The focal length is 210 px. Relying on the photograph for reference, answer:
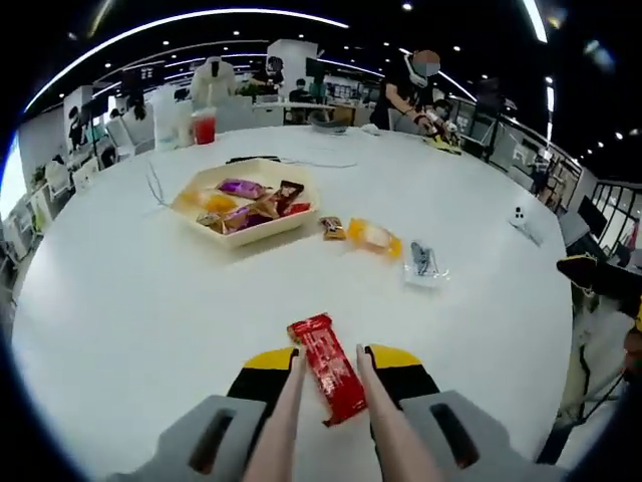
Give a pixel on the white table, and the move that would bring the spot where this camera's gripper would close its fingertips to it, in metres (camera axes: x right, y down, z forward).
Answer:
(150, 301), offset (-0.170, 0.001, 0.024)

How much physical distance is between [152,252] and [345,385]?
9.96 inches

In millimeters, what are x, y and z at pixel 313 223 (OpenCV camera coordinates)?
(-18, -33, 274)

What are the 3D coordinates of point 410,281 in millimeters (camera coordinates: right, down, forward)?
(86, 34, 206)

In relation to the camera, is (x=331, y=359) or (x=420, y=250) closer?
(x=331, y=359)

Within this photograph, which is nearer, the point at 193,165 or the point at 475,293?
the point at 475,293

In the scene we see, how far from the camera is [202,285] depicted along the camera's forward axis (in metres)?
0.18

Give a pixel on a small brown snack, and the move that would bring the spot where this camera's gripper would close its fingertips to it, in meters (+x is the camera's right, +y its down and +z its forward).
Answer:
(332, 229), offset (0.009, -0.074, 0.131)

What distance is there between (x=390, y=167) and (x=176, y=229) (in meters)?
0.50

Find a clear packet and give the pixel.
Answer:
[423,264]

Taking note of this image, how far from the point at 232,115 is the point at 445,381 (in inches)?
64.38

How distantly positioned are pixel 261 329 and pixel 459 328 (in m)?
0.19

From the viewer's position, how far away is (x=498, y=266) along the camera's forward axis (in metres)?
0.26

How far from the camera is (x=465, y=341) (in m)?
0.16

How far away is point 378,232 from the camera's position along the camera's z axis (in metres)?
0.24

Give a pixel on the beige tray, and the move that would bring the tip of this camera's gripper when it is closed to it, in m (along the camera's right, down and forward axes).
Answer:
(263, 167), offset (-0.111, -0.195, 0.219)

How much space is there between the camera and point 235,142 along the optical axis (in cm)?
58.0

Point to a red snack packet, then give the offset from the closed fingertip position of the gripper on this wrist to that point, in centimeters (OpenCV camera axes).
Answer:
(325, 366), offset (0.1, 2.8, 0.3)

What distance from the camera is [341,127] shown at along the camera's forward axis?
742 millimetres

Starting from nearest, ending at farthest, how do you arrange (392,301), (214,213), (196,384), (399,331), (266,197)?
(196,384), (399,331), (392,301), (214,213), (266,197)

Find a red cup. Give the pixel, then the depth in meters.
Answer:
(204,127), 0.524 meters

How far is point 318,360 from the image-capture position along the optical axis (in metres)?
0.13

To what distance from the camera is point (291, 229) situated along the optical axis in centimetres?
25.8
